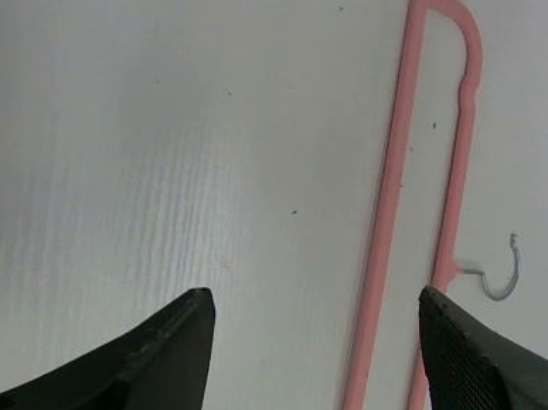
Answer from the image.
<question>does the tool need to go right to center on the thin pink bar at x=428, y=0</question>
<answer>yes</answer>
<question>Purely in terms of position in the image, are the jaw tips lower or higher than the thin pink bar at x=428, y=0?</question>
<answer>The jaw tips are lower in the image.</answer>
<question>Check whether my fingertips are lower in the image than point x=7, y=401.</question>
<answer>No.</answer>
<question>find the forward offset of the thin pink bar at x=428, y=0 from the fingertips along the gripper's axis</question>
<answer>Looks like 9.6 inches.</answer>
